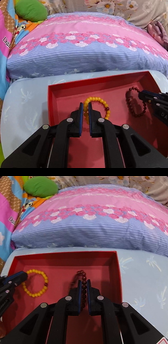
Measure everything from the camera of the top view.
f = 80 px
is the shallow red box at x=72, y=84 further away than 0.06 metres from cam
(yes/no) yes
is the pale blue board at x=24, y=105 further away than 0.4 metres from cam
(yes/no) no
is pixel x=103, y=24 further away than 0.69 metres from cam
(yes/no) no
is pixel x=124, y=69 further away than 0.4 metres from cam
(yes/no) no
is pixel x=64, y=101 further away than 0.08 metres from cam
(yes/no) yes
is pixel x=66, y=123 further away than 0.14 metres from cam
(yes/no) no
